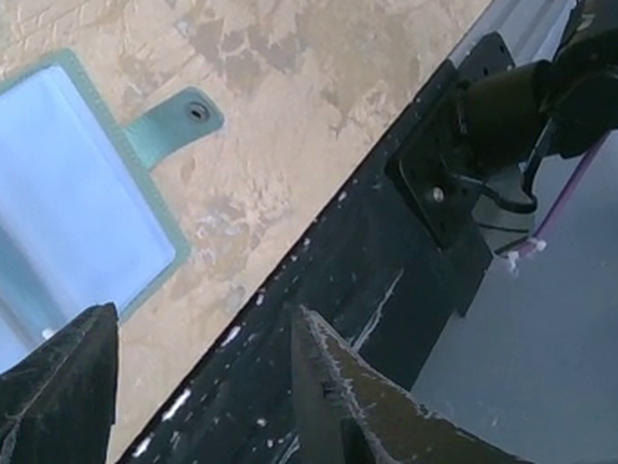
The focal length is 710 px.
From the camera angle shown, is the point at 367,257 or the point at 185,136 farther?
the point at 367,257

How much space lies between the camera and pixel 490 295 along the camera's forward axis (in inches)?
19.50

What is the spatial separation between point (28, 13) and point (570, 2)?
1.918 feet

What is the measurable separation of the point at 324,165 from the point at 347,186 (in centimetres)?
2.1

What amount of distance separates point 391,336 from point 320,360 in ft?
0.99

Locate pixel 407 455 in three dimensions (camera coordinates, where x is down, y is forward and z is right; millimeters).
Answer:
(24, 77, 10)

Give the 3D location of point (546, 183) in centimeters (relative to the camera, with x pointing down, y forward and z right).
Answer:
(-4.0, 59.1, 19.2)

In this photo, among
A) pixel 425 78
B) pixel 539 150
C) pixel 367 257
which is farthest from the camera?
pixel 425 78

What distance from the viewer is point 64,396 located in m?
0.10

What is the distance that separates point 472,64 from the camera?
52.4 cm

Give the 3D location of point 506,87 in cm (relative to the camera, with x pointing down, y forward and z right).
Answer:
(-9.2, 45.9, 12.5)

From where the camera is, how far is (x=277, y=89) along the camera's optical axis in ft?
1.24

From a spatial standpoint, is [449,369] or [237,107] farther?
[449,369]

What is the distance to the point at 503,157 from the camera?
0.47 metres

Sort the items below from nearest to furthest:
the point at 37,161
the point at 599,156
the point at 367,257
the point at 37,161 → the point at 367,257 → the point at 599,156

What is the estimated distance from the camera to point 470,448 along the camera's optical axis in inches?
3.16

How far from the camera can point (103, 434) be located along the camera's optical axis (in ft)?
0.41

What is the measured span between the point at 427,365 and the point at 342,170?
0.13 meters

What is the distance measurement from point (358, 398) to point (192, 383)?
0.22 metres

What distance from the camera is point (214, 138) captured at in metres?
0.34

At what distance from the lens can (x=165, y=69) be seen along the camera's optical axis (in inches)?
12.65

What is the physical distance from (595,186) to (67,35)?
1.716ft

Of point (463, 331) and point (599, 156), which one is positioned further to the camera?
point (599, 156)
